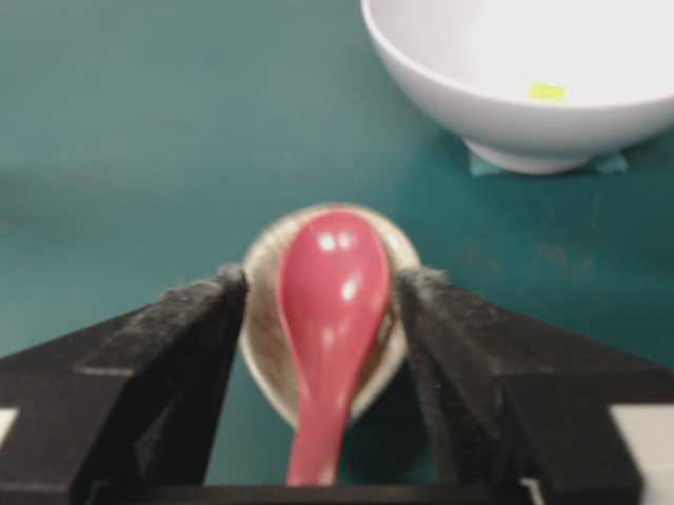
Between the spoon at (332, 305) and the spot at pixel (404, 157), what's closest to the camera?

The spoon at (332, 305).

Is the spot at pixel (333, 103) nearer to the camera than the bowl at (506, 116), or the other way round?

The bowl at (506, 116).

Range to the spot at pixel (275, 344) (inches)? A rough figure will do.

10 inches.

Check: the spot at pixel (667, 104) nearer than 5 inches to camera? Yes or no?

No.

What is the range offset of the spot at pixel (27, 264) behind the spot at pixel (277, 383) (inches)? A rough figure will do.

3 inches.

